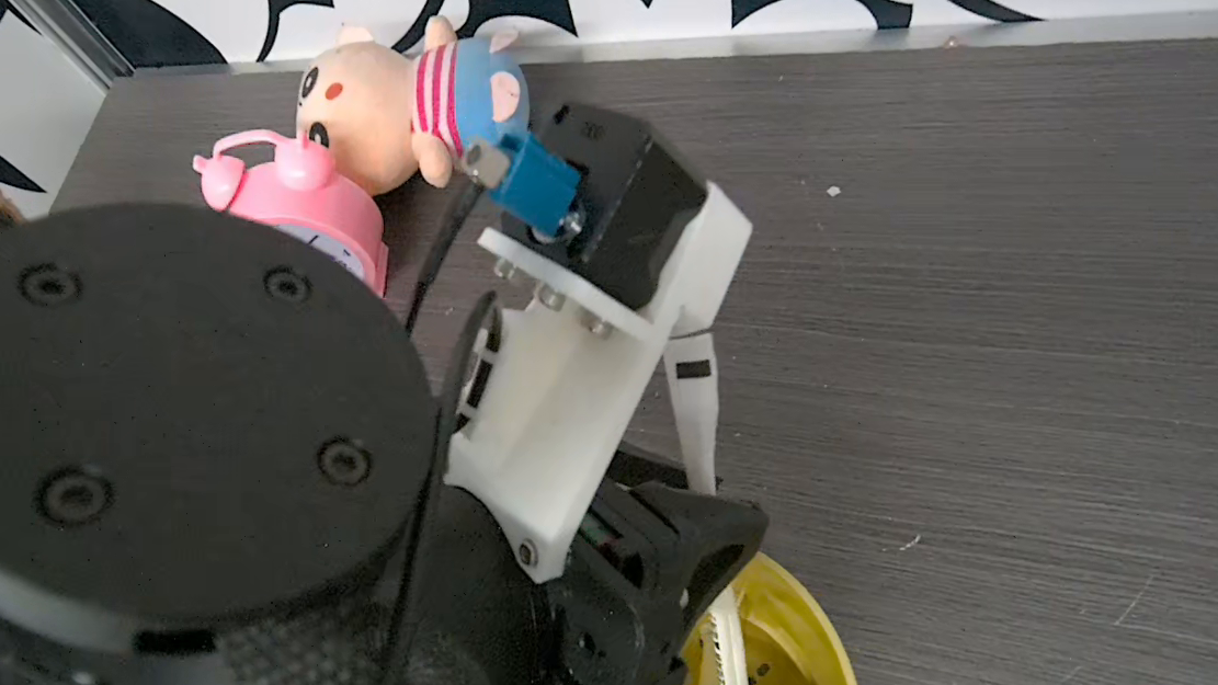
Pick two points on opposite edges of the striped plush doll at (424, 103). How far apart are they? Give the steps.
True span ≈ 15.8 cm
Endpoints: (298, 118), (526, 92)
Span in the image = √((526 - 298)² + (118 - 92)²) = 229 px
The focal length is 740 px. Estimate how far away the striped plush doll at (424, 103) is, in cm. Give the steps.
Distance from the camera = focal length · true span / span in the image = 740 · 15.8 / 229 = 51.1 cm
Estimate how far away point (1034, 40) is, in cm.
46.1
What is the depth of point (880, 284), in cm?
43.5
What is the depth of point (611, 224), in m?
0.15
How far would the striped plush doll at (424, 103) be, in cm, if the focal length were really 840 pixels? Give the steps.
Distance from the camera = focal length · true span / span in the image = 840 · 15.8 / 229 = 58.0 cm
